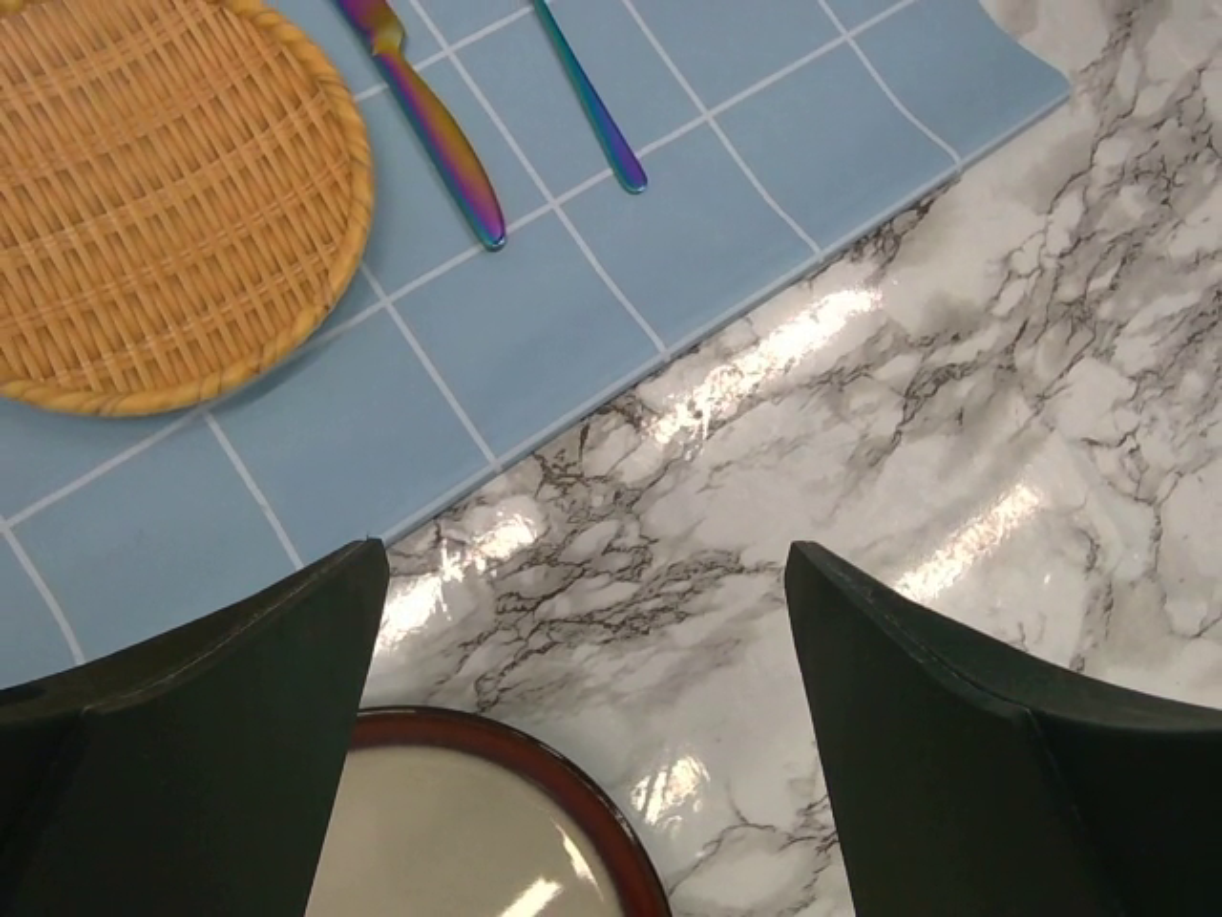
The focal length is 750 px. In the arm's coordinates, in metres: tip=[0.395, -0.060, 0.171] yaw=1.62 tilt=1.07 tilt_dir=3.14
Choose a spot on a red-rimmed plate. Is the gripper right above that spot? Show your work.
Red-rimmed plate: pixel (464, 820)
Where the gripper would land: (560, 587)
Error right in the image ≈ -0.034 m
Error up in the image ≈ -0.085 m
Image right, in the arm's axes = (cos(yaw), sin(yaw)) = (cos(1.62), sin(1.62)) = (-0.049, 0.999)
Image up, in the arm's axes = (-sin(yaw), cos(yaw)) = (-0.999, -0.049)
Move = error right * image right + error up * image up = -0.034 * (-0.049, 0.999) + (-0.085) * (-0.999, -0.049) = (0.087, -0.030) m
New position = tip + move = (0.395, -0.060) + (0.087, -0.030) = (0.482, -0.090) m
Length of the move = sqrt(0.087^2 + (-0.030)^2) = 0.092 m
Lined up (within 0.02 m)? 0.092 >= 0.02, so no
